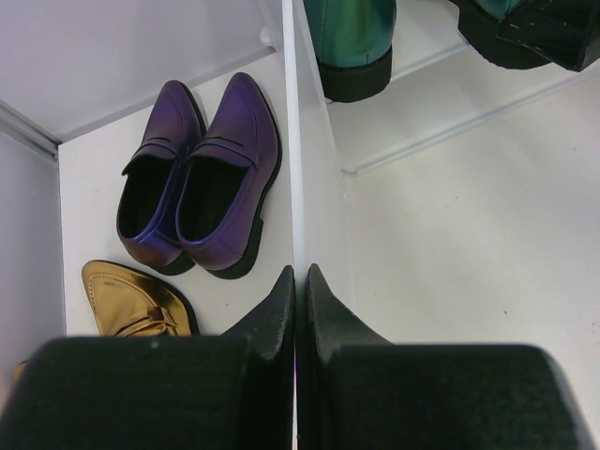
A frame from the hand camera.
would moving the gold loafer left put more distance between it and the gripper? (yes/no) yes
Across the image, toward the purple shoe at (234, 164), which way does the gold loafer need to go? Left or right? right
In the camera image, is the gold loafer up or down from the purple shoe? down
Suppose the gripper extends 2 inches forward. Do the fingertips end up beyond the point level with the gold loafer? (yes/no) no
